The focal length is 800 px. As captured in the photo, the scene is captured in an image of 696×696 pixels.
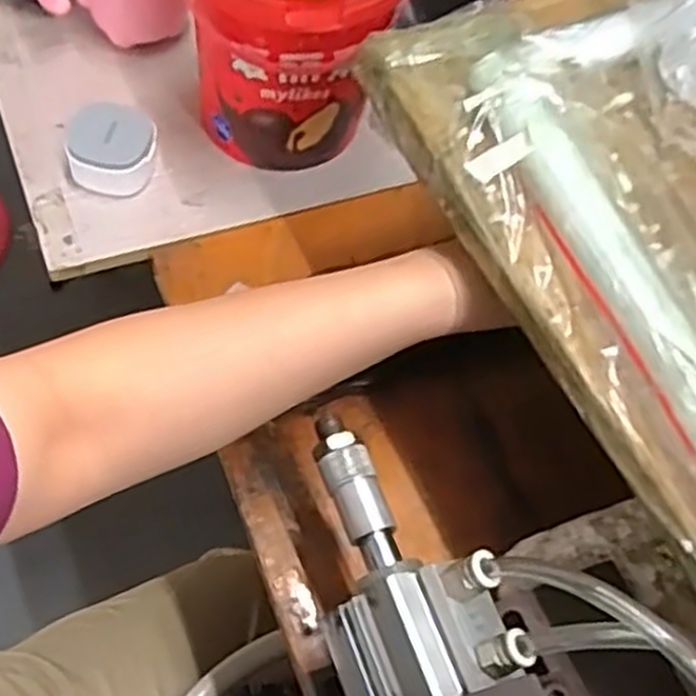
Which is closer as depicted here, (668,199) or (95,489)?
(95,489)

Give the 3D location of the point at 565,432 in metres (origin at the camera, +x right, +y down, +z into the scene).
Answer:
(0.117, 0.051, 0.473)

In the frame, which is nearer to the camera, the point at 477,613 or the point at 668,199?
the point at 477,613

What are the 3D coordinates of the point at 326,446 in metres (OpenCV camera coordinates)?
(-0.011, 0.047, 0.366)

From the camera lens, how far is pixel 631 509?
39.5 cm

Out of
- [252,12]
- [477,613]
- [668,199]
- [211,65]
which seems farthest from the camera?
[211,65]

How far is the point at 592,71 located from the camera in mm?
398

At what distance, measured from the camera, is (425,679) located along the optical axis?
29.2 cm

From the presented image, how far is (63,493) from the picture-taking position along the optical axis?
12.40 inches

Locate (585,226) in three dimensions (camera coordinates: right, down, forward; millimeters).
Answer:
(89, -43, 348)

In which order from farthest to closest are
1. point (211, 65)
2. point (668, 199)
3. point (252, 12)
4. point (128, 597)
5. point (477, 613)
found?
point (128, 597) → point (211, 65) → point (252, 12) → point (668, 199) → point (477, 613)

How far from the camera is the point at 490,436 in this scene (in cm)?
47.0

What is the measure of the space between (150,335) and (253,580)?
34.3 cm

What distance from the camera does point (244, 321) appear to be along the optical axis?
353 millimetres

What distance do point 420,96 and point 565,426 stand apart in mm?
198

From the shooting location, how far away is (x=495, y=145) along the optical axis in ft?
1.226

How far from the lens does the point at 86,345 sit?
330 millimetres

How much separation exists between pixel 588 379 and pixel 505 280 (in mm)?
56

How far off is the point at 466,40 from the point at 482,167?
7.8 cm

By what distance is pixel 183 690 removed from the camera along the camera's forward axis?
1.711 feet

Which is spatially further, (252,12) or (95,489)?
(252,12)

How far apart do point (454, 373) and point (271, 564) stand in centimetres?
15.6

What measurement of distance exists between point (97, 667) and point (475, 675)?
31.6cm
